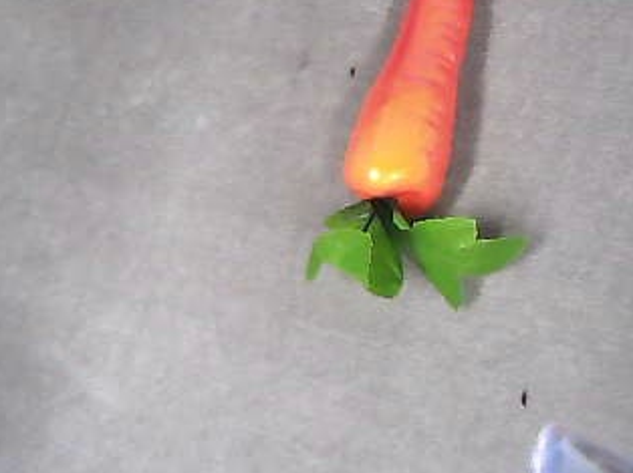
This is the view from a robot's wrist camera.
By my estimate, the point at (595, 65) is 39.4 cm from the camera.
Looking through the camera, the point at (587, 166) is about 38.2 cm away.
Seen from the camera, the point at (289, 435) lies at a depth of 37.6 cm.
As the crow flies, the point at (289, 385) to the point at (214, 170) is 10.8 cm.
The vector from the point at (587, 166) to the point at (335, 461) has a length of 15.8 cm.
A string stretched from the point at (289, 435) to the point at (595, 65) would measure 20.0 cm.
The distance between the lens and the point at (117, 272) is 41.7 cm.
